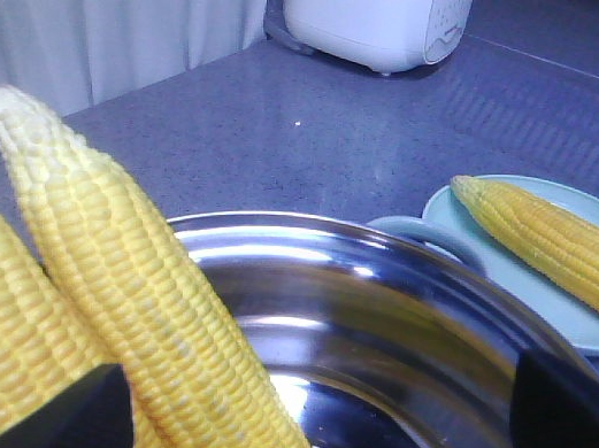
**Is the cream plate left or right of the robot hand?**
Right.

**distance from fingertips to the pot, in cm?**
14.2 cm.

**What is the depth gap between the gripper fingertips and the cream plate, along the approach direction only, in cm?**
24.4 cm.

